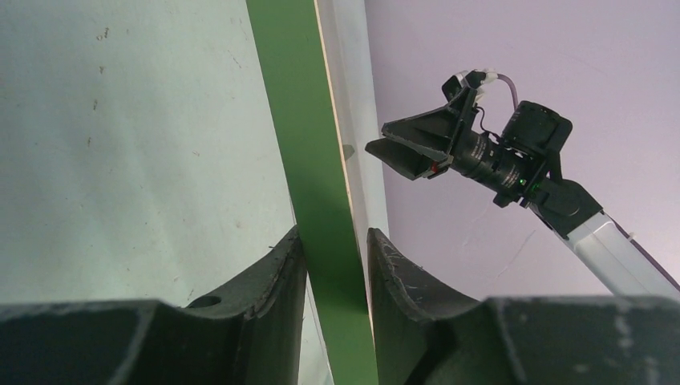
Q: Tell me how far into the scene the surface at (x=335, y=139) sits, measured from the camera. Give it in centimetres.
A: Approximately 10.8 cm
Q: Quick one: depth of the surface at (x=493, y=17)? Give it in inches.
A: Approximately 26.9 in
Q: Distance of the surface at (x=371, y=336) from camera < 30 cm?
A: Yes
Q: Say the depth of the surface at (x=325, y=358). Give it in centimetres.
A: Approximately 34.3 cm
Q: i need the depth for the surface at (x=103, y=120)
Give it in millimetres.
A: Approximately 133 mm
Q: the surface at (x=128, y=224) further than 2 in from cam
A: Yes
